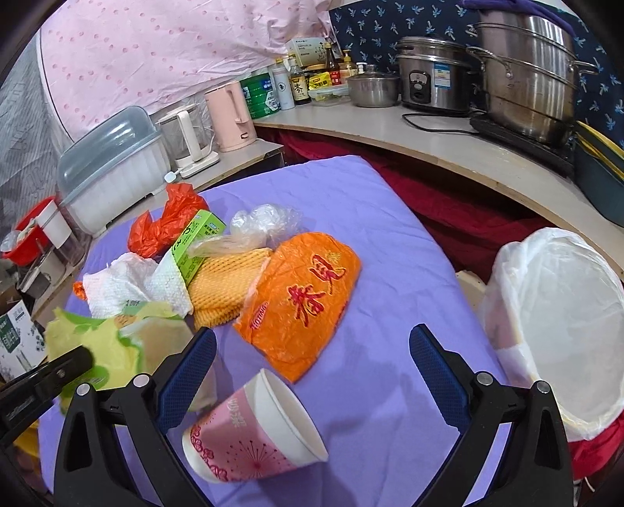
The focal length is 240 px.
[INFO] distance camera to the paper cup at (257, 433): 0.114 meters
[INFO] camera depth of point (410, 240): 0.279 meters
[INFO] estimated 3D distance, the paper cup at (257, 433) to point (510, 301): 0.229 meters
[INFO] distance from camera to point (350, 457): 0.134 meters
[INFO] depth order point (172, 174) vs point (397, 238) - farther: point (172, 174)
[INFO] depth of point (484, 208): 0.386 meters
[INFO] point (309, 235) depth estimate: 0.236 meters
[INFO] point (510, 301) depth estimate: 0.165 meters
